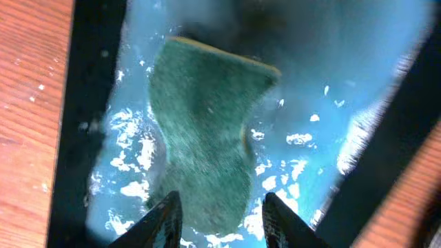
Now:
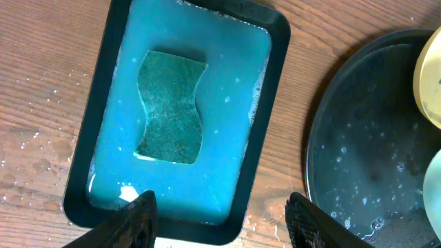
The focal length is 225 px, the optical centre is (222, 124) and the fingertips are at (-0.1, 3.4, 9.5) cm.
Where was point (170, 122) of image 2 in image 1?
[198, 174]
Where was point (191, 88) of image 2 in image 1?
[242, 116]
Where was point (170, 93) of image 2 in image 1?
[201, 127]
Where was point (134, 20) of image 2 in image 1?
out of view
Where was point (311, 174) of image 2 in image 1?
out of view
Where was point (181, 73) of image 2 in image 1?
[225, 90]
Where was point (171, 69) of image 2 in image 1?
[208, 82]
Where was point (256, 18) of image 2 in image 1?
out of view
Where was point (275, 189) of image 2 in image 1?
out of view
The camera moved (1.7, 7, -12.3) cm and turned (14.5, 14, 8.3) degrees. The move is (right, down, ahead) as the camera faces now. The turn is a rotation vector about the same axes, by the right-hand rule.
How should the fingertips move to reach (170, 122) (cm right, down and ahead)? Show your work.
Same point in image 1: (198, 174)
Lens distortion: small
Without the rotation = (198, 174) rotated by (-14.5, -14, -8.3) degrees = (148, 252)
Parallax in y = 252 - 122 = 130 px
Pixels from centre = 252 - 124 = 128 px
Depth = (focal length · move down - pixels from centre · move ahead) / parallax = (225 · 7 - 128 · (-12.3)) / 130 = (1575 - (-1574.4)) / 130 = 3149.4 / 130 = 24.2 cm
Right of the camera = (x - centre x) · depth / focal length = (170 - 222) · 24.2 / 225 = -5.6 cm
Down from the camera = (y - centre y) · depth / focal length = (122 - 124) · 24.2 / 225 = -0.2 cm
From the fingertips = (right, down, depth) - fingertips = (-5.6, -0.2, 24.2) - (-0.1, 3.4, 9.5) = (-5.5, -3.6, 14.7) cm
Between the fingers? no
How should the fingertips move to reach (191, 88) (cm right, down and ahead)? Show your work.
Same point in image 1: (242, 116)
Lens distortion: small
Without the rotation = (242, 116) rotated by (-14.5, -14, -8.3) degrees = (189, 175)
Parallax in y = 175 - 88 = 87 px
Pixels from centre = 175 - 124 = 51 px
Depth = (focal length · move down - pixels from centre · move ahead) / parallax = (225 · 7 - 51 · (-12.3)) / 87 = (1575 - (-627.3)) / 87 = 2202.3 / 87 = 25.3 cm
Right of the camera = (x - centre x) · depth / focal length = (191 - 222) · 25.3 / 225 = -3.5 cm
Down from the camera = (y - centre y) · depth / focal length = (88 - 124) · 25.3 / 225 = -4.0 cm
From the fingertips = (right, down, depth) - fingertips = (-3.5, -4.0, 25.3) - (-0.1, 3.4, 9.5) = (-3.4, -7.4, 15.8) cm
Between the fingers? no
